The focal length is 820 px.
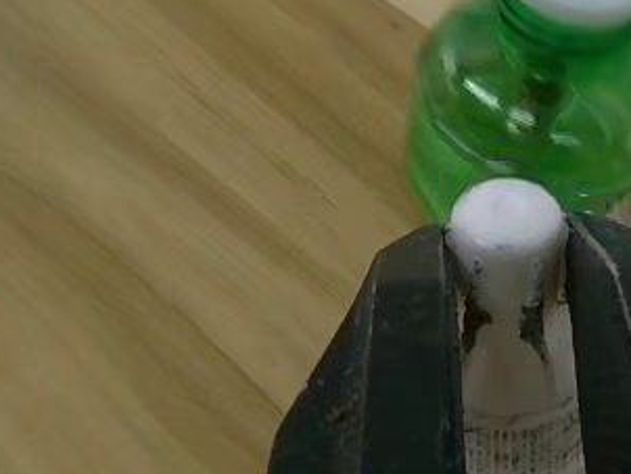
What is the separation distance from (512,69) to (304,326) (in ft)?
0.186

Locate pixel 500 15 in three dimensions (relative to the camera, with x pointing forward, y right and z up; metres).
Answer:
(0.107, 0.025, 0.030)

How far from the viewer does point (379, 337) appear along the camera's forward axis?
75mm

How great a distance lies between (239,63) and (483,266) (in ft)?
0.309

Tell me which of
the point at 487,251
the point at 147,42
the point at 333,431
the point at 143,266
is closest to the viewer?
the point at 333,431

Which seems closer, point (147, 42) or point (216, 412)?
point (216, 412)

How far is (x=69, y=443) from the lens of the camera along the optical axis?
0.133 metres

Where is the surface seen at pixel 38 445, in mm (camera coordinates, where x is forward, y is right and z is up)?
(133, -41, -31)

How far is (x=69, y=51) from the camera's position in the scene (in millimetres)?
172

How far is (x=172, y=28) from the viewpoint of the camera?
0.175 m

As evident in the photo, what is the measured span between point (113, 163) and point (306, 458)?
102 mm

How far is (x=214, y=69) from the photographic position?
169mm

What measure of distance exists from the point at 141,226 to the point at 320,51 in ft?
0.174

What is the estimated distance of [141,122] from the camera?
162mm

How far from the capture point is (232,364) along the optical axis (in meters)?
0.138

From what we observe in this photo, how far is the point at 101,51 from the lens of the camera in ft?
0.564

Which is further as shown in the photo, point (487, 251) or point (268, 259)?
point (268, 259)

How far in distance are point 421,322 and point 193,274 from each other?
0.251ft

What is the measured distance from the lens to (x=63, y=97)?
0.544 ft

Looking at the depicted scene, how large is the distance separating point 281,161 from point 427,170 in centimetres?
3.1

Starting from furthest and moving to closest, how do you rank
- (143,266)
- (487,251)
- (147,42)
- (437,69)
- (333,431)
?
(147,42), (143,266), (437,69), (487,251), (333,431)

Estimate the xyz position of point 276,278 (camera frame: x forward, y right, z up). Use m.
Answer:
(0.145, -0.006, -0.007)
